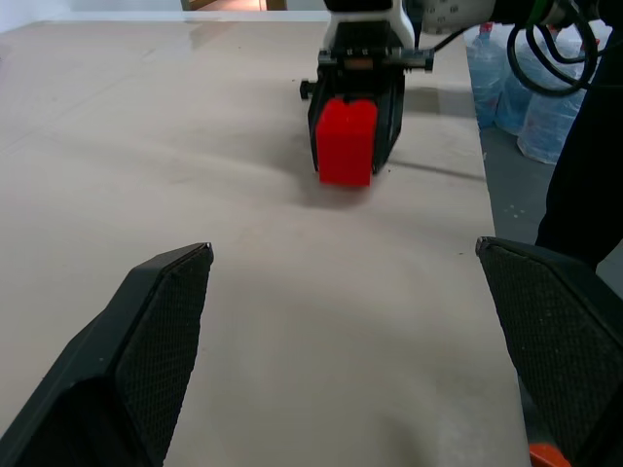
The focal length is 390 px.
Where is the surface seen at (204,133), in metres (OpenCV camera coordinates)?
(-0.090, -0.083, 0.319)

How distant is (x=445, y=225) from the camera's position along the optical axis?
218 mm

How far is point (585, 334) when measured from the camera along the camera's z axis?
0.207 ft

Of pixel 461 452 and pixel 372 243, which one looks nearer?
pixel 461 452

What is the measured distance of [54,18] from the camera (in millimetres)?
768

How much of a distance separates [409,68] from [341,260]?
14.3 centimetres

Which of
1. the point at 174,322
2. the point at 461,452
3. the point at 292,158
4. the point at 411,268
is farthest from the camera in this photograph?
the point at 292,158

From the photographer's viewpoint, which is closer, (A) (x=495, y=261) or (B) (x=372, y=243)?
(A) (x=495, y=261)

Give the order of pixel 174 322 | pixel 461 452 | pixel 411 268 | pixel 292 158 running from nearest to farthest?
pixel 174 322
pixel 461 452
pixel 411 268
pixel 292 158

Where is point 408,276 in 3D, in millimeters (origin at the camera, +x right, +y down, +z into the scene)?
(47, 22, 188)

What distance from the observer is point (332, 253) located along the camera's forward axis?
20.4 centimetres

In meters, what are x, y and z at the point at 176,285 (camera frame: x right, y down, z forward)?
(-0.028, 0.011, 0.078)

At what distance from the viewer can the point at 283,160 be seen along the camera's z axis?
0.917 ft

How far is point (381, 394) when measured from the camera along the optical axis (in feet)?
0.472

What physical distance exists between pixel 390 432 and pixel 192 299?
9.1cm

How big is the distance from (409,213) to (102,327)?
0.626ft

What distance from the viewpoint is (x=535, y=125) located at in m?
1.140

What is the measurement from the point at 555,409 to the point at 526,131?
1.319 meters

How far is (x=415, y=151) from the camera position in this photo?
0.282m

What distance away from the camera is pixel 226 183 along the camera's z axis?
0.855 ft

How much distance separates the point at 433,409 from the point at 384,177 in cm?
15.5

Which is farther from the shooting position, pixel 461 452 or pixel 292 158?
pixel 292 158

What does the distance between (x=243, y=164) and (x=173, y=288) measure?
212mm
